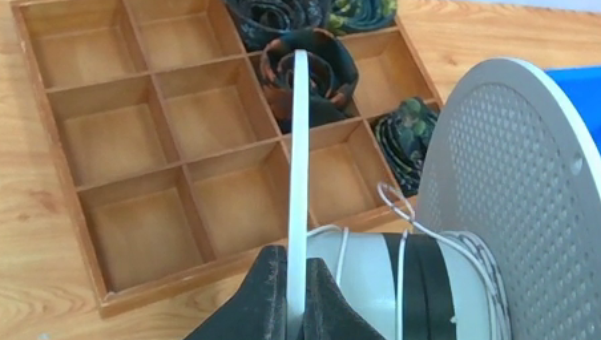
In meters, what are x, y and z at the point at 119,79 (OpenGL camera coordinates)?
(-0.146, 0.073, -0.463)

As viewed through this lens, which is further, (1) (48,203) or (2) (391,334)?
(1) (48,203)

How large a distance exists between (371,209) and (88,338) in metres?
0.264

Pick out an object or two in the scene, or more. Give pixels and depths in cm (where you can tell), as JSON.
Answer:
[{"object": "wooden compartment tray", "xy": [125, 137], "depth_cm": 48.9}, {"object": "thin white-grey cable", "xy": [400, 294]}]

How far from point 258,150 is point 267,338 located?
0.399 metres

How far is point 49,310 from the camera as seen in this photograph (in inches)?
16.46

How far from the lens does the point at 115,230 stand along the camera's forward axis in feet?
1.488

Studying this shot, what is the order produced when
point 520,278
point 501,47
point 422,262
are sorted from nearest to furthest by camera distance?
point 520,278, point 422,262, point 501,47

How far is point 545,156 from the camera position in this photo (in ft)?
0.469

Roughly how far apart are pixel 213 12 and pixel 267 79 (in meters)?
0.118

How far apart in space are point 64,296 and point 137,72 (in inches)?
7.32

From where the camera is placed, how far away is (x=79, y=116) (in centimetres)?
48.3

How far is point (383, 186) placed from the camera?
510mm

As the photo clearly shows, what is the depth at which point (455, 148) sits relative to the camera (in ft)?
0.665

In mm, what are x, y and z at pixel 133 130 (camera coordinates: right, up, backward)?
(-143, 33, -494)

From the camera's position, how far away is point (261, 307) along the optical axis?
10.2cm

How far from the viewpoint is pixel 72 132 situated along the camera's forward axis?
1.564 ft

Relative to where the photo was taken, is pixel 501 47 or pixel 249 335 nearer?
pixel 249 335
